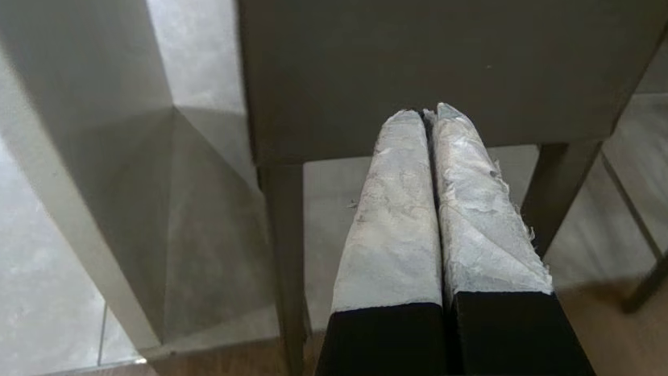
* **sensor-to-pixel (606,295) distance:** 1001 mm
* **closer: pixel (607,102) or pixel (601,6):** Pixel (601,6)
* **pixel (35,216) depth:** 1075 mm
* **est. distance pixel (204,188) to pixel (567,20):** 874 mm
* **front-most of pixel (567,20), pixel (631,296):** Pixel (567,20)
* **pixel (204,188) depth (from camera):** 1130 mm
